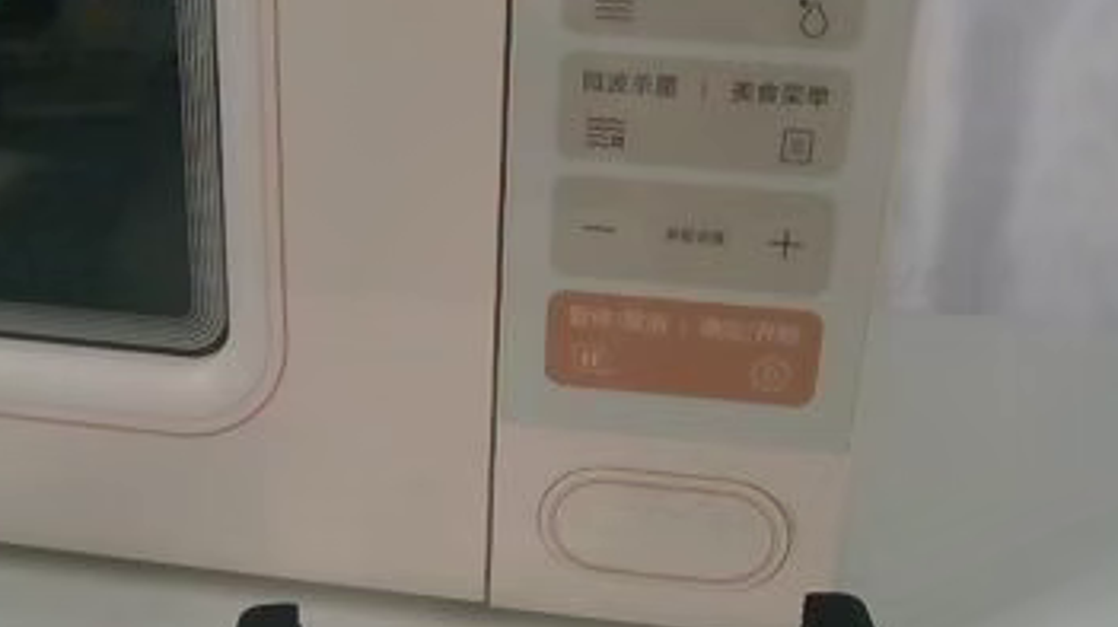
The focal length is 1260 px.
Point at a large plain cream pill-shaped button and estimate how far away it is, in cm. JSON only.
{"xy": [670, 523], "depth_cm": 28.9}
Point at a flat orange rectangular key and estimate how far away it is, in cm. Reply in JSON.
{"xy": [686, 351], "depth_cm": 27.3}
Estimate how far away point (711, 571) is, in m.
0.29
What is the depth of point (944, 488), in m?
0.39
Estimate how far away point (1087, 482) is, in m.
0.39
